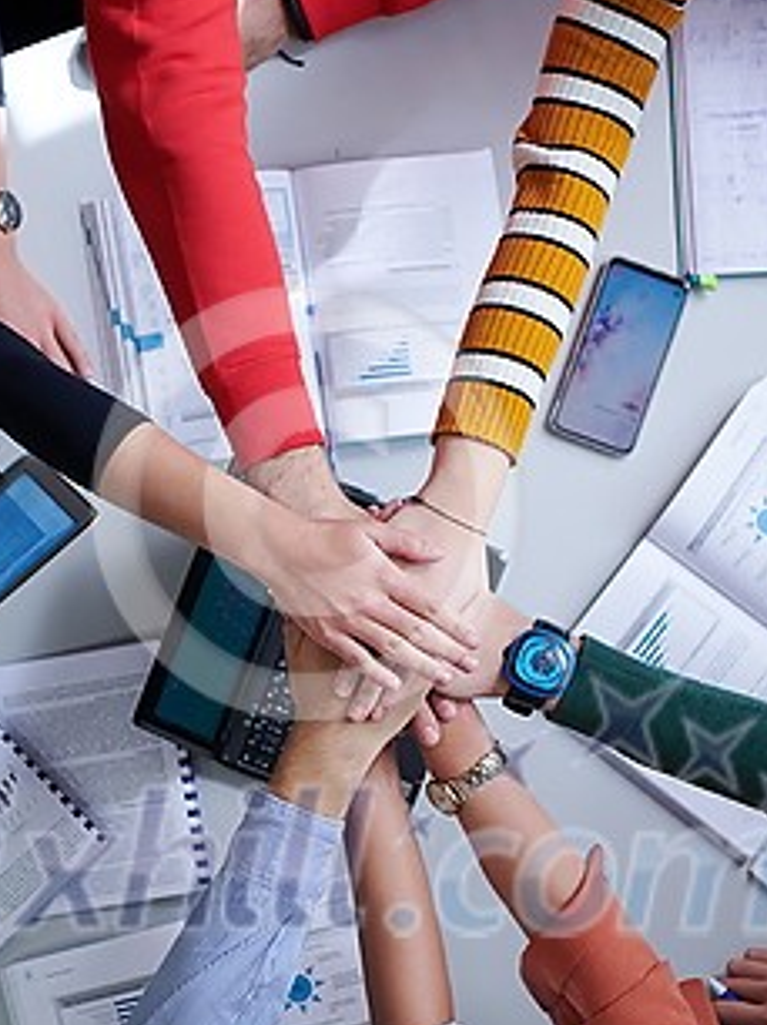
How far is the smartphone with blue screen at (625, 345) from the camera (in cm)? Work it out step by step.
Edges: (649, 267), (584, 448)
True span: about 14.8 cm
Span in the image = sqrt((649 - 584)^2 + (448 - 267)^2) = 192 px
Focal length: about 1800 px
Distance from the camera = focal length * true span / span in the image = 1800 * 14.8 / 192 = 138.8 cm
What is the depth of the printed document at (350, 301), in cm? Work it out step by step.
Edges: (79, 220), (501, 220)
True span: about 32.0 cm
Span in the image = 501 - 79 = 422 px
Distance from the camera = focal length * true span / span in the image = 1800 * 32.0 / 422 = 136.5 cm
